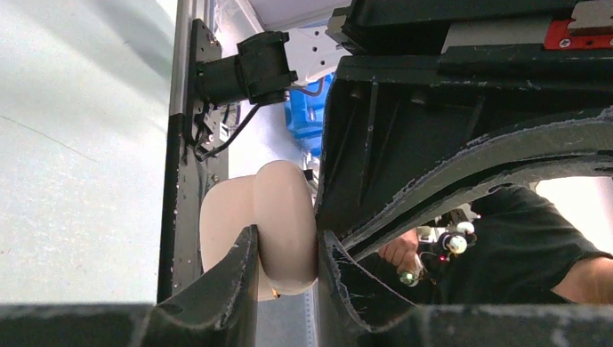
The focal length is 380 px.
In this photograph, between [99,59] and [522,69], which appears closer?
[522,69]

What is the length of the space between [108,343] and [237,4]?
0.789m

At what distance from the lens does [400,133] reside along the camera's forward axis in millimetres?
149

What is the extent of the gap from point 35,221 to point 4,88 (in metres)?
0.099

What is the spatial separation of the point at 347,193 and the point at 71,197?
0.854ft

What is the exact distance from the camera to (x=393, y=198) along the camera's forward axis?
0.464ft

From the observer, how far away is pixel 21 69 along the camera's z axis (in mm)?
290

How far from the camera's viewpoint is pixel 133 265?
36.5 centimetres

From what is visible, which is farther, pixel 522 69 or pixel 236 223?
pixel 236 223

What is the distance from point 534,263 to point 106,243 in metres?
0.831

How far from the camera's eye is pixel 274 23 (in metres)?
0.865

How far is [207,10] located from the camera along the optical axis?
23.89 inches

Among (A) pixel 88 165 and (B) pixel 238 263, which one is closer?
(B) pixel 238 263

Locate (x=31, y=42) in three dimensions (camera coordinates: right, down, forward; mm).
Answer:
(-221, -105, 302)

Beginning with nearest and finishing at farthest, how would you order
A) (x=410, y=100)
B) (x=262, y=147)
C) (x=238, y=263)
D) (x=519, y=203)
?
(x=238, y=263) < (x=410, y=100) < (x=262, y=147) < (x=519, y=203)

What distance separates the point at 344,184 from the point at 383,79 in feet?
0.152

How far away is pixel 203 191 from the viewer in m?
0.501

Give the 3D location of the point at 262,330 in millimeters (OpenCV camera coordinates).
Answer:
(-70, 251, 599)

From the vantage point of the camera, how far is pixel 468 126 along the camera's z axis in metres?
0.125

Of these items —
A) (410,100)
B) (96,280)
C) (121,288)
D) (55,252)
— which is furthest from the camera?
(121,288)

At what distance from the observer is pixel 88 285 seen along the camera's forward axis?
0.310 meters

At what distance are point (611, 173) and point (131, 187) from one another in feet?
1.234

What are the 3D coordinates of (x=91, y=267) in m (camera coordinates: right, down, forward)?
(-0.184, 0.080, 0.318)
